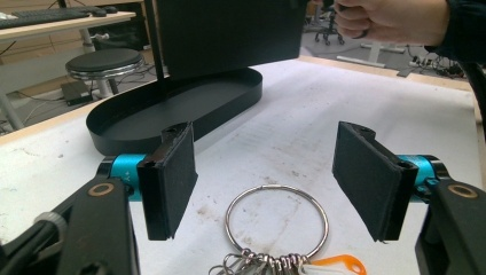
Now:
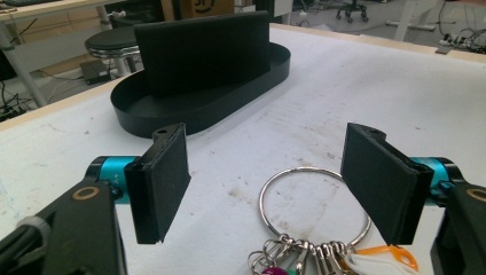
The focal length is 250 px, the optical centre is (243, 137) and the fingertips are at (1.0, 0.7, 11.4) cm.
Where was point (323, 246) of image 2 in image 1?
[281, 259]
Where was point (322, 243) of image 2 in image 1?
[281, 256]
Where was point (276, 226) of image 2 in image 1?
[240, 241]
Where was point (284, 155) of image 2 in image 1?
[252, 174]
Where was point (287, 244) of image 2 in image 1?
[248, 258]
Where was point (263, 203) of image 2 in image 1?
[229, 220]
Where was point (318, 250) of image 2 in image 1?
[276, 262]
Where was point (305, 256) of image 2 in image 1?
[263, 268]
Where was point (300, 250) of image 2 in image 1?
[260, 263]
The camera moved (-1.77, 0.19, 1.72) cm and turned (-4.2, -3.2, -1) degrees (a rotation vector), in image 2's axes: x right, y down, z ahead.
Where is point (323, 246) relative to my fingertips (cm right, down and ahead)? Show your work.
Same point in image 1: (281, 259)
Lens distortion: small
Without the rotation = (281, 259) rotated by (4.2, 3.2, 1) degrees = (292, 239)
Disparity in x = 292 - 323 = -31 px
Pixels from centre = 292 - 243 = 49 px
Depth = (focal length × move right - pixels from centre × move ahead) / disparity = (250 × (-1.77) - 49 × 1.72) / (-31) = (-442.5 - 84.28) / (-31) = -526.78 / (-31) = 17.0 cm
Right of the camera = (x - centre x) × depth / focal length = (323 - 243) × 17.0 / 250 = 5.4 cm
Down from the camera = (y - centre y) × depth / focal length = (246 - 137) × 17.0 / 250 = 7.4 cm
Offset = (right, down, depth) - fingertips = (5.4, 7.4, 17.0) - (1.0, 0.7, 11.4) = (4.4, 6.7, 5.6) cm
Between the fingers? no
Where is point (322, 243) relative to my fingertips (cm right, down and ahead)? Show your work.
Same point in image 1: (281, 256)
Lens distortion: small
Without the rotation = (281, 256) rotated by (4.2, 3.2, 1) degrees = (292, 236)
Disparity in x = 292 - 322 = -30 px
Pixels from centre = 292 - 243 = 49 px
Depth = (focal length × move right - pixels from centre × move ahead) / disparity = (250 × (-1.77) - 49 × 1.72) / (-30) = (-442.5 - 84.28) / (-30) = -526.78 / (-30) = 17.6 cm
Right of the camera = (x - centre x) × depth / focal length = (322 - 243) × 17.6 / 250 = 5.6 cm
Down from the camera = (y - centre y) × depth / focal length = (243 - 137) × 17.6 / 250 = 7.5 cm
Offset = (right, down, depth) - fingertips = (5.6, 7.5, 17.6) - (1.0, 0.7, 11.4) = (4.6, 6.8, 6.2) cm
Between the fingers? no
